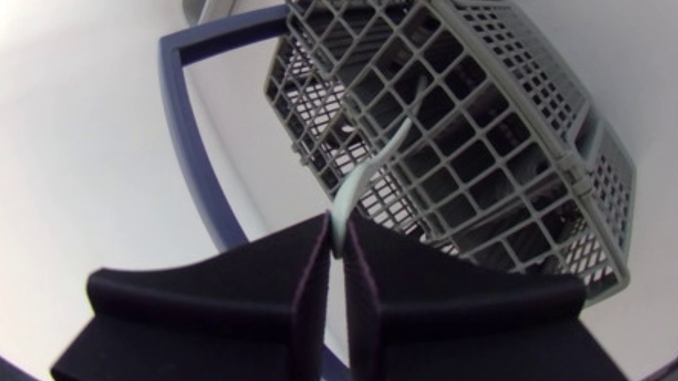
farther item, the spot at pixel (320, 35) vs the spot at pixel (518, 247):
The spot at pixel (320, 35)
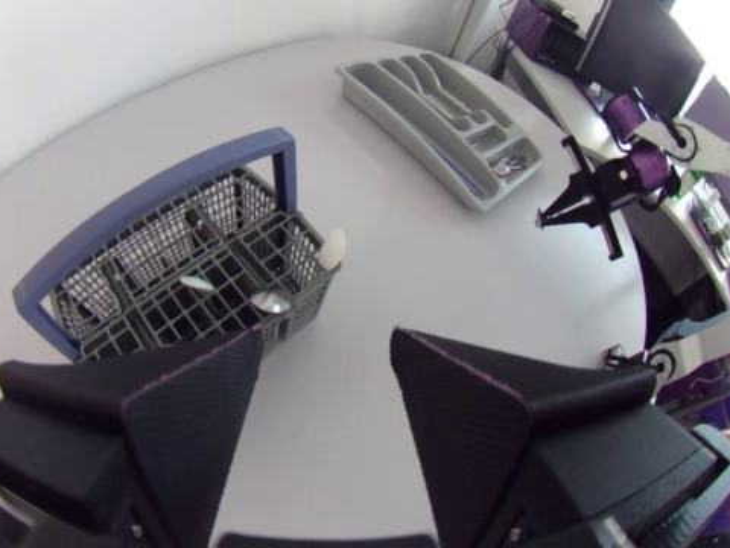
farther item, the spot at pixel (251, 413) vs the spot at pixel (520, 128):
The spot at pixel (520, 128)
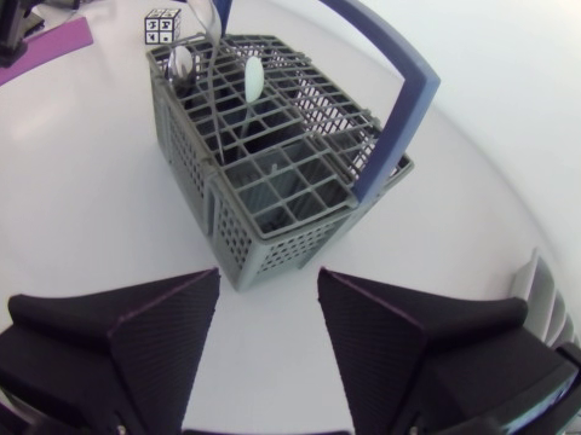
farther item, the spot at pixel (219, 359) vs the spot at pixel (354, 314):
The spot at pixel (219, 359)
